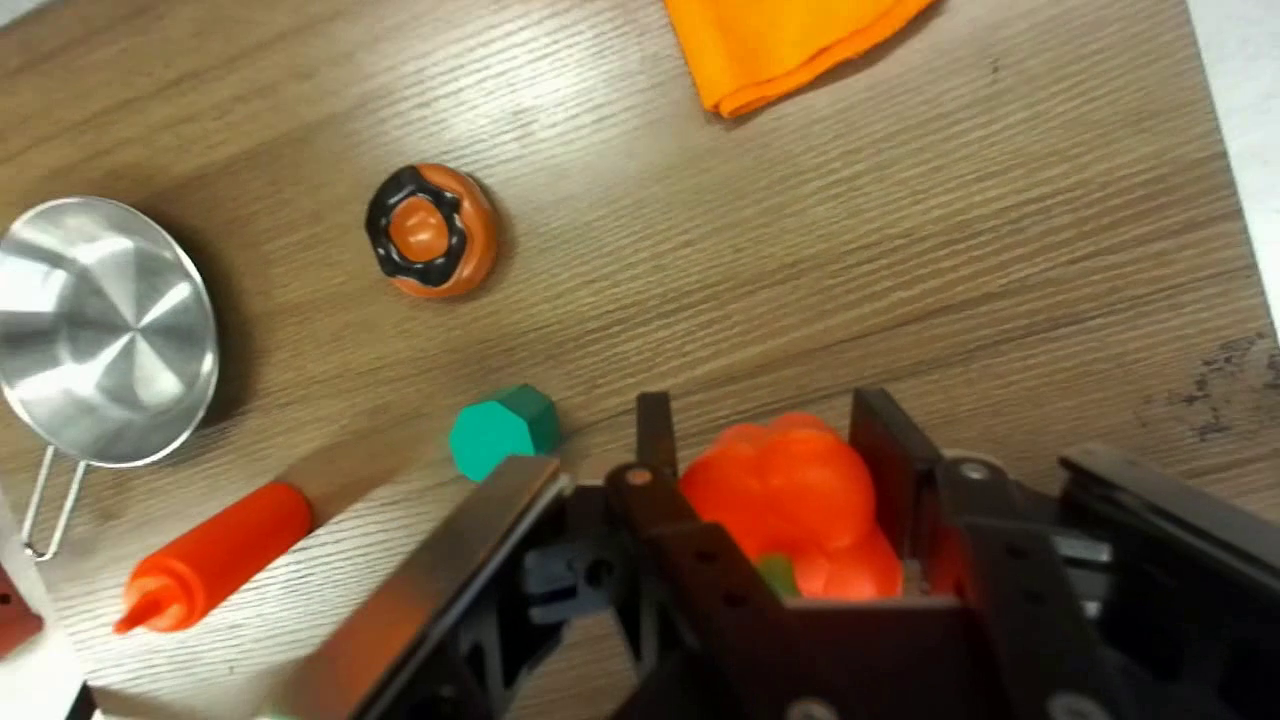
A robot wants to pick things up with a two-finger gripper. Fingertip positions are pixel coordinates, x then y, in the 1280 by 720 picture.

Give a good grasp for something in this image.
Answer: [[439, 141], [448, 317]]

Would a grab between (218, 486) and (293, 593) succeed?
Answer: No

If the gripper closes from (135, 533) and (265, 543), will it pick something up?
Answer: Yes

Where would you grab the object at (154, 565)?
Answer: [[167, 517], [237, 625]]

